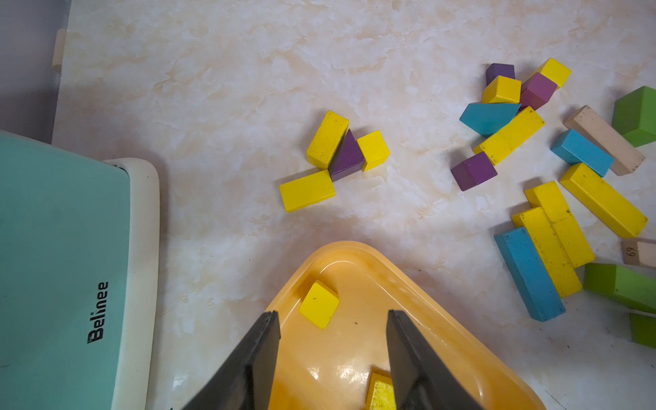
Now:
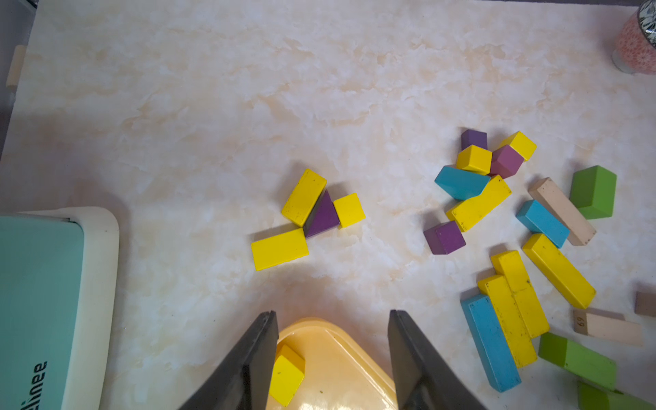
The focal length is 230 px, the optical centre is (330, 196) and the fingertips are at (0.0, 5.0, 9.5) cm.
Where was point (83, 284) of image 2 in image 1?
[133, 221]
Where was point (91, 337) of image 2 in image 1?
[142, 269]
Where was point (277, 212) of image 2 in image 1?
[301, 158]
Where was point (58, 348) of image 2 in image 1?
[116, 272]
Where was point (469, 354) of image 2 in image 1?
[506, 287]
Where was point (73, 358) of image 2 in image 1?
[129, 284]
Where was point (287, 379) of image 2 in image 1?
[322, 304]
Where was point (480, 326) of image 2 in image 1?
[517, 258]
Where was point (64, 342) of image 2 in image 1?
[120, 269]
